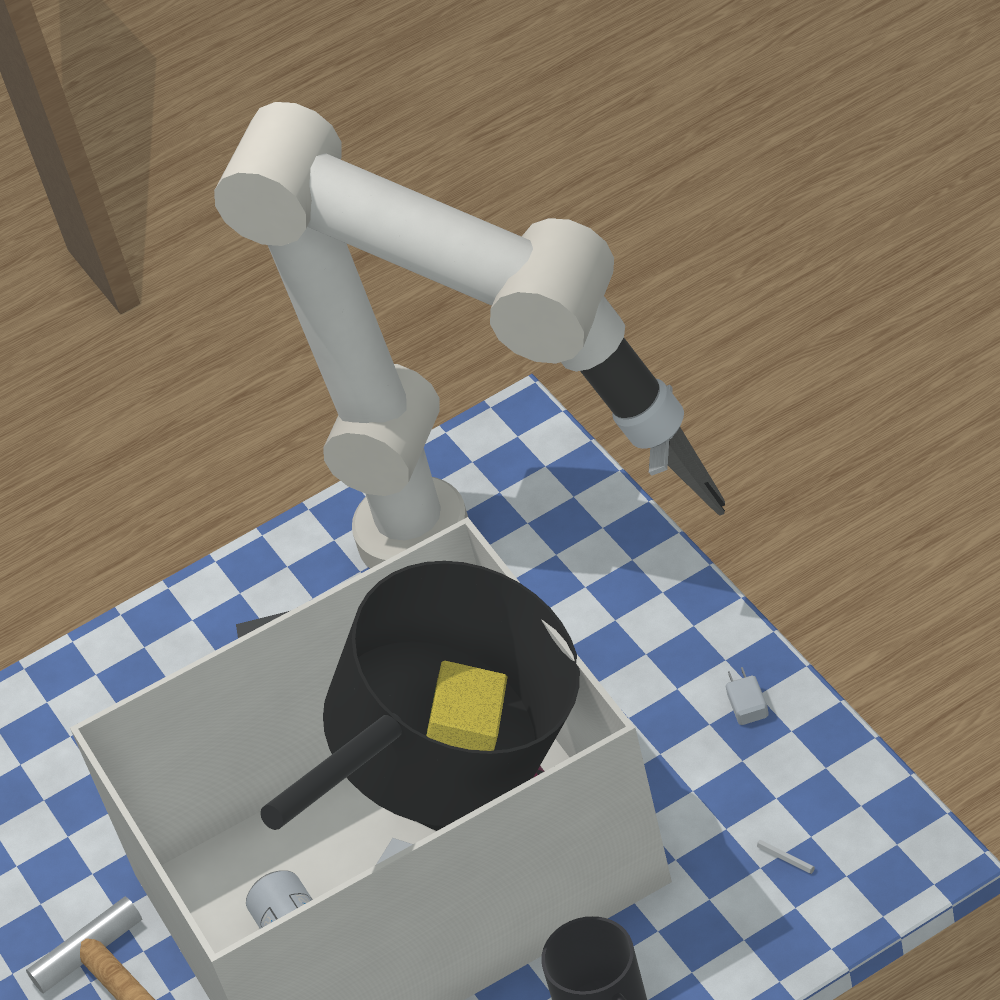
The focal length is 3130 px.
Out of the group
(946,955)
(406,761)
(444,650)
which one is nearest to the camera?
(406,761)

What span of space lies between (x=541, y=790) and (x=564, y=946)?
0.15 m

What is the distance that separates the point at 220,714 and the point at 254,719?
0.127ft

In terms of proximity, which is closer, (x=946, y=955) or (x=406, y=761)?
(x=406, y=761)

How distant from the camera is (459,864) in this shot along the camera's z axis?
260.6 cm

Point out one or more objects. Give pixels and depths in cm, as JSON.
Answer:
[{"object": "hammer", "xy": [94, 955], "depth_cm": 279.6}, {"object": "plug", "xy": [746, 699], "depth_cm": 286.7}]

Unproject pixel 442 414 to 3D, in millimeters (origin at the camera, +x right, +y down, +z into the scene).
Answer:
(-80, -120, 4377)

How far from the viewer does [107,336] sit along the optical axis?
461.4cm

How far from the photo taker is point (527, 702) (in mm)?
2762

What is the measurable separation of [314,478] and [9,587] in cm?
44.4

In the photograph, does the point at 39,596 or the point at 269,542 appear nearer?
the point at 269,542

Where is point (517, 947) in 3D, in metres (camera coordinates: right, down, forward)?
(0.015, 0.388, 2.715)

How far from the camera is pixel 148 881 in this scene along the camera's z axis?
2755 mm

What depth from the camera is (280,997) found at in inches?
102.19

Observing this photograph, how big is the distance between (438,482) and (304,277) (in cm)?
36.2

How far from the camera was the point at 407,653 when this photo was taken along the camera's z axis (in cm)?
276.8

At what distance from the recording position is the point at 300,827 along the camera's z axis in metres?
2.88

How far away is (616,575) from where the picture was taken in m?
3.03
